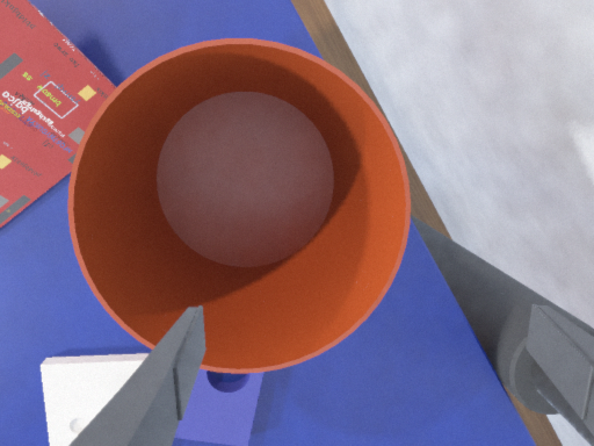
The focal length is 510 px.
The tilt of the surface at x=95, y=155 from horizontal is 88°.
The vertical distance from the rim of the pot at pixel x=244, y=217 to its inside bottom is 5 in.
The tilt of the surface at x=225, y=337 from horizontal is 87°.
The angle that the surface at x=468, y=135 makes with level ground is 90°.
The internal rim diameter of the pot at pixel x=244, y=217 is 7 in.
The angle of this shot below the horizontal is 77°.
